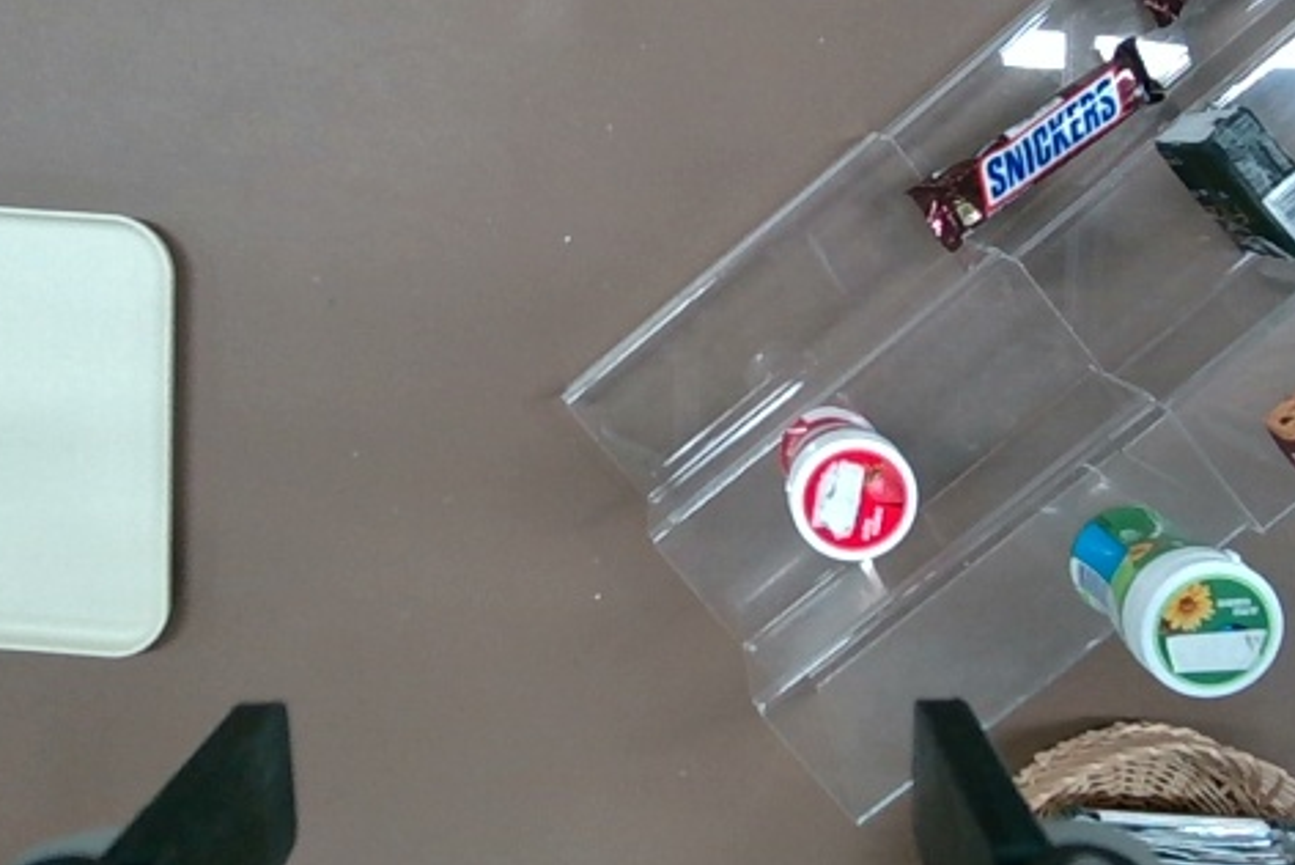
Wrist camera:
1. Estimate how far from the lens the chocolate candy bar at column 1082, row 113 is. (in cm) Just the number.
51.1
